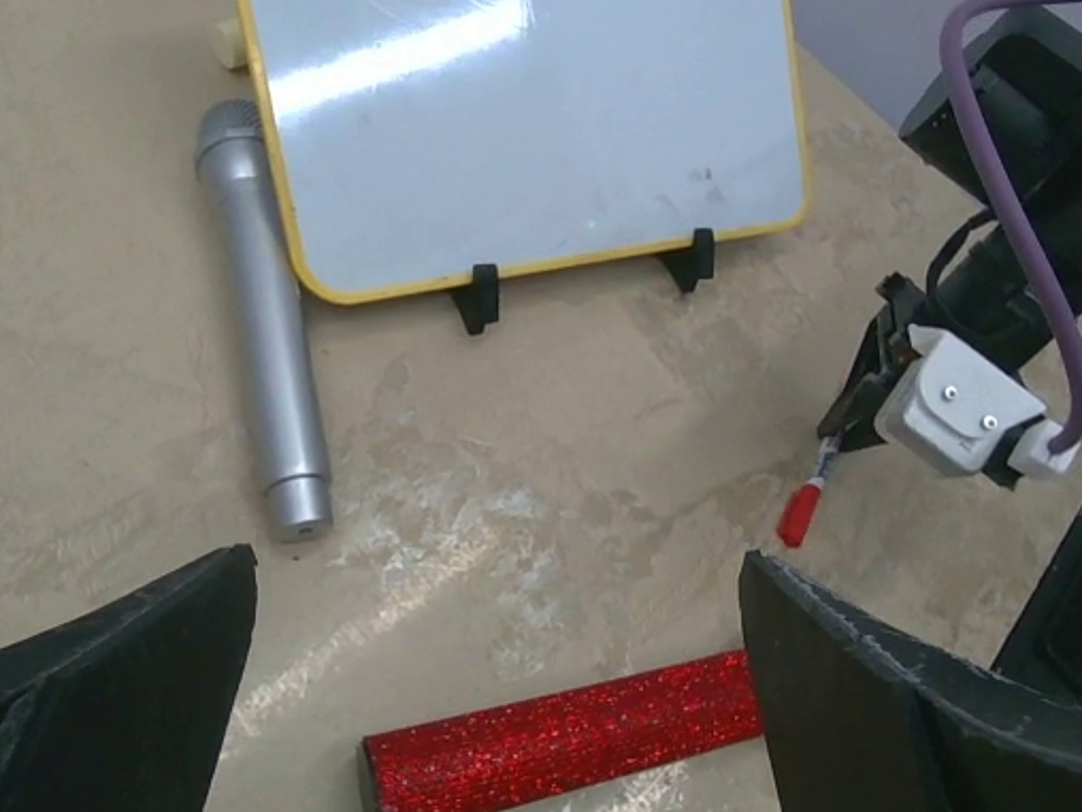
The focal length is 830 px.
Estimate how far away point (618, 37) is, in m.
0.473
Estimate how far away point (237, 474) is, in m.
0.374
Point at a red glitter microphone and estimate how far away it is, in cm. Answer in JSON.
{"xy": [446, 772], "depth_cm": 30.7}
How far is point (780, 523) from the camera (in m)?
0.460
